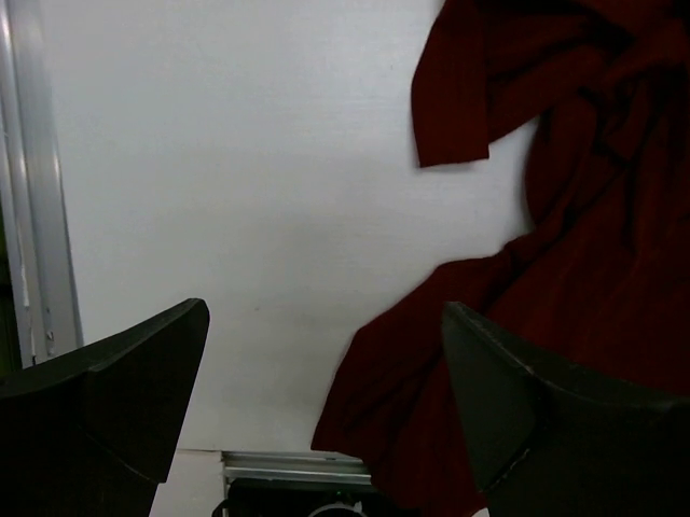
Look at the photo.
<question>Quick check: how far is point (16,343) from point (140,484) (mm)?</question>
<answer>392 millimetres</answer>
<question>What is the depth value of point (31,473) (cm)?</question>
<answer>6.8 centimetres</answer>
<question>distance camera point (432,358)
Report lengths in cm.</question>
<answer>33.2 centimetres</answer>
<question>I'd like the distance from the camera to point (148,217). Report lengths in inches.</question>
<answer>13.3 inches</answer>
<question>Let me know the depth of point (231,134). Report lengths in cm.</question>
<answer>32.2 centimetres</answer>
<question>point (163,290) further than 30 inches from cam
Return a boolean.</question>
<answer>false</answer>
